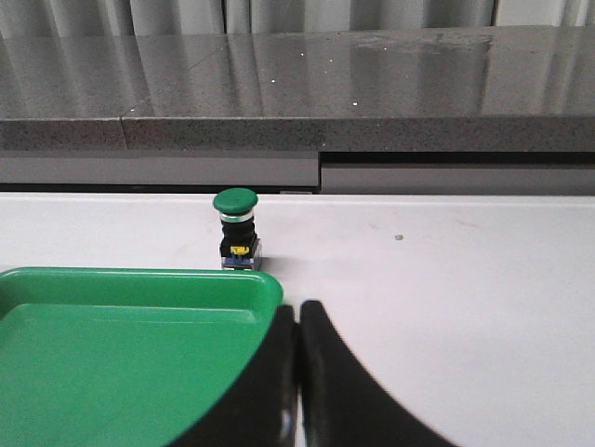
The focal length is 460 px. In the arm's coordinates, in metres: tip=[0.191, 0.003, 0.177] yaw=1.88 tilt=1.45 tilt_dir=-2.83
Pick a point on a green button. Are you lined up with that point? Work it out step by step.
Green button: pixel (236, 200)
Spot straight below the gripper: below the picture
Offset right in the picture ≈ -0.055 m
Offset up in the picture ≈ 0.257 m
Picture right, in the arm's axes = (cos(yaw), sin(yaw)) = (cos(1.88), sin(1.88)) = (-0.304, 0.953)
Picture up, in the arm's axes = (-sin(yaw), cos(yaw)) = (-0.953, -0.304)
Move = offset right × picture right + offset up × picture up = -0.055 × (-0.304, 0.953) + 0.257 × (-0.953, -0.304) = (-0.228, -0.131) m
Target = tip + move = (0.191, 0.003) + (-0.228, -0.131) = (-0.037, -0.128) m
Length of the move = √((-0.228)² + (-0.131)²) = 0.263 m
Lined up (within 0.02 m)? 0.263 ≥ 0.02, so no
